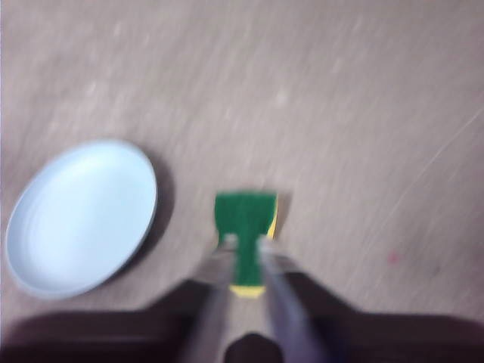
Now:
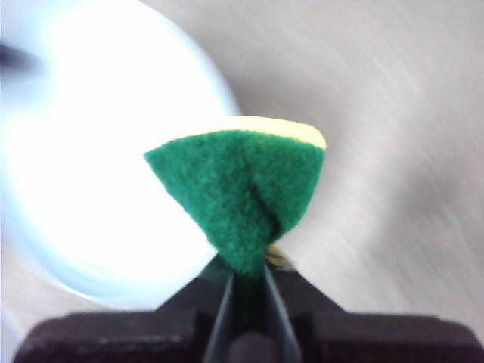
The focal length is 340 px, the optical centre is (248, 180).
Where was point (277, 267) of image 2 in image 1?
on the gripper
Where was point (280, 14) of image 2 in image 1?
[137, 92]
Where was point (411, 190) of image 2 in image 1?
[236, 177]
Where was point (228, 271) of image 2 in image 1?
on the gripper
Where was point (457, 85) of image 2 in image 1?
[251, 110]
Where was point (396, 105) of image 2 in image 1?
[219, 130]
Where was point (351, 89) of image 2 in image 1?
[191, 128]
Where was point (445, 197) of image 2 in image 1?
[256, 175]
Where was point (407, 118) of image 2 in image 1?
[227, 136]
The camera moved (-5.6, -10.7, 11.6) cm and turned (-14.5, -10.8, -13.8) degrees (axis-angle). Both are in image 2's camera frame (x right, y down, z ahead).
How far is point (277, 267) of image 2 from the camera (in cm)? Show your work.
In image 1: it moves with the camera, so can't triangulate
Depth: about 10.4 cm
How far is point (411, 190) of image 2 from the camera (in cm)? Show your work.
In image 1: (236, 177)
Lens distortion: small
With the camera's turn undone = (236, 177) rotated by (14.5, 10.8, 13.8) degrees = (313, 94)
Shift in x = 313 - 411 = -98 px
Pixels from centre = 313 - 248 = 65 px
Depth = (focal length * move right - pixels from centre * move ahead) / shift = (340 * (-5.6) - 65 * 11.6) / (-98) = (-1904 - 754) / (-98) = -2658 / (-98) = 27.1 cm
